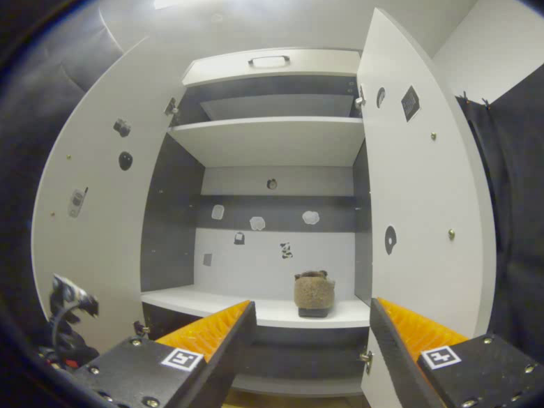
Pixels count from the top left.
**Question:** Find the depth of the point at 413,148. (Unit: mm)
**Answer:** 199 mm

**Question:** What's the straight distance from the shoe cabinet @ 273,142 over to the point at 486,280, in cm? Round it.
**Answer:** 56 cm

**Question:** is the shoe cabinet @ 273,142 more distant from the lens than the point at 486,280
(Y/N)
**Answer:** Y

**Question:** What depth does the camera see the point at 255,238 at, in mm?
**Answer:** 677 mm

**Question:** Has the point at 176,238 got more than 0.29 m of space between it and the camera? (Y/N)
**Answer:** Y

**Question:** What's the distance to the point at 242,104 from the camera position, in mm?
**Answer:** 636 mm

